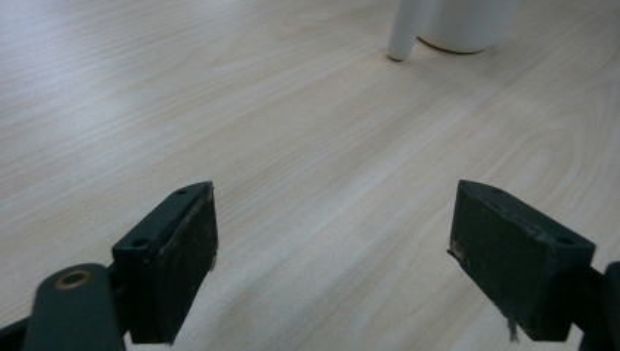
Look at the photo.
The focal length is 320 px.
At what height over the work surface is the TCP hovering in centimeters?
3.2 cm

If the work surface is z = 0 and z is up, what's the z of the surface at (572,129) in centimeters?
0.0 cm

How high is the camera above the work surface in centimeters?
12.6 cm

